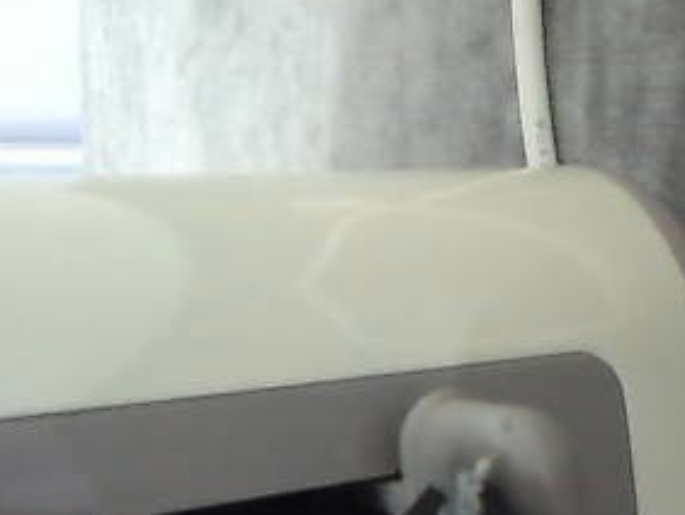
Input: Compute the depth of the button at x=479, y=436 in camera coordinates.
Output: 16.4 cm
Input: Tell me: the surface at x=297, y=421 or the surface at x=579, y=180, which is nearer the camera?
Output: the surface at x=297, y=421
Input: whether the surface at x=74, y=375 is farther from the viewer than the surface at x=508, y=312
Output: no
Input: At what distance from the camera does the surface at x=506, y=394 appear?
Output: 17.3 cm
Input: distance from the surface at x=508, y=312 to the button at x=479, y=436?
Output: 2.4 cm
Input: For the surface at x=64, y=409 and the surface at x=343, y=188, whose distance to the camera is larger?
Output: the surface at x=343, y=188
